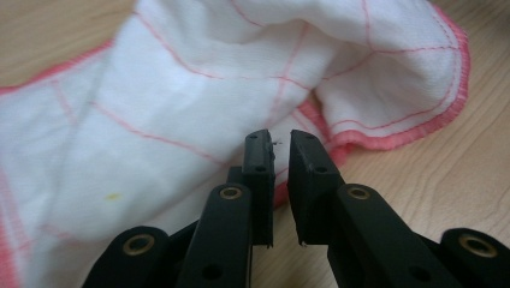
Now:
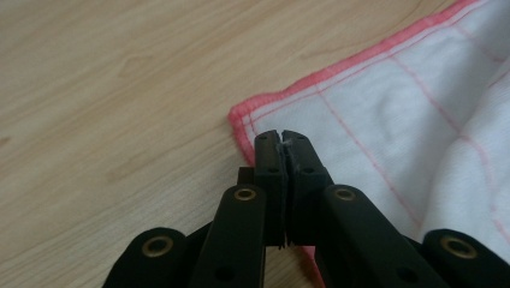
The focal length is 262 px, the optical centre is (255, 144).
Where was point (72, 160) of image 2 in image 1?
out of view
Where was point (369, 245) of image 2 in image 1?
on the gripper
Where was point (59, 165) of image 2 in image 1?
out of view
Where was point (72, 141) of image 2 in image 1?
out of view
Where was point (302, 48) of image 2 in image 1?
[97, 12]
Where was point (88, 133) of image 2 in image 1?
out of view
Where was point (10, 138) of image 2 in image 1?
out of view
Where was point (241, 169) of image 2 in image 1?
on the gripper
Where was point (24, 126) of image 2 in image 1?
out of view
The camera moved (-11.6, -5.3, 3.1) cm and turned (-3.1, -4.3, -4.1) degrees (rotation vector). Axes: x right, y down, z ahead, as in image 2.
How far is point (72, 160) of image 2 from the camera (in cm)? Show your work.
Match in image 1: out of view, so can't triangulate
Depth ≈ 12.7 cm
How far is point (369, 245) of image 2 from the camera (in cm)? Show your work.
Match in image 1: it moves with the camera, so can't triangulate
Depth ≈ 5.4 cm
